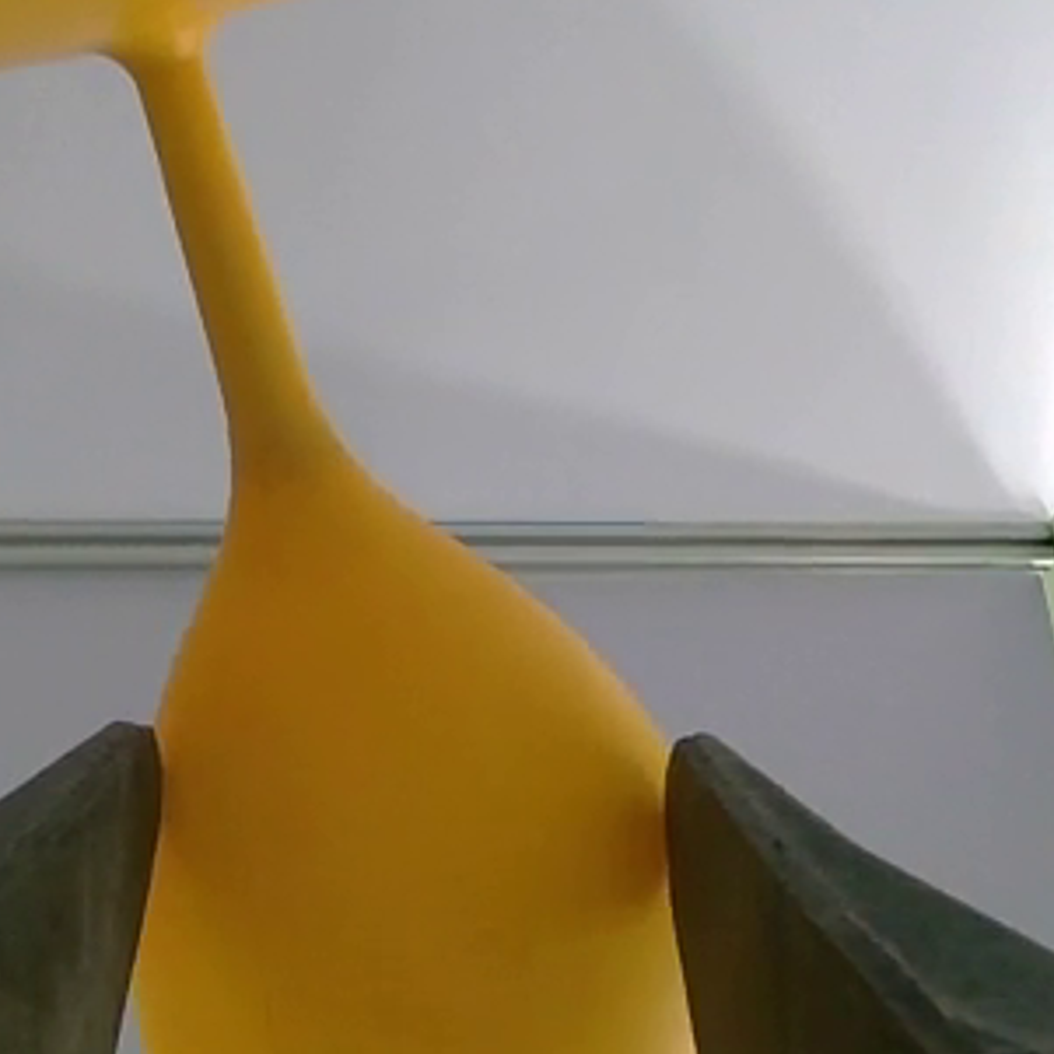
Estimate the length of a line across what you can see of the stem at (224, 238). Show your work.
Physical span ≈ 4.3 cm
Edge pixels: (173, 50), (286, 466)
Span in the image = √((286 − 173)² + (466 − 50)²) = 431 px
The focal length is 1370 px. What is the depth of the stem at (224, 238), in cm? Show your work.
Distance = focal length × physical span / span in the image = 1370 × 4.3 / 431 = 13.7 cm
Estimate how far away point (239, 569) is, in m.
0.146
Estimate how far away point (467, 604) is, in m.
0.143
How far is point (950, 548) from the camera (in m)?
1.016
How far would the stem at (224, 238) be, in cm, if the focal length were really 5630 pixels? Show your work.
Distance = focal length × physical span / span in the image = 5630 × 4.3 / 431 = 56.2 cm
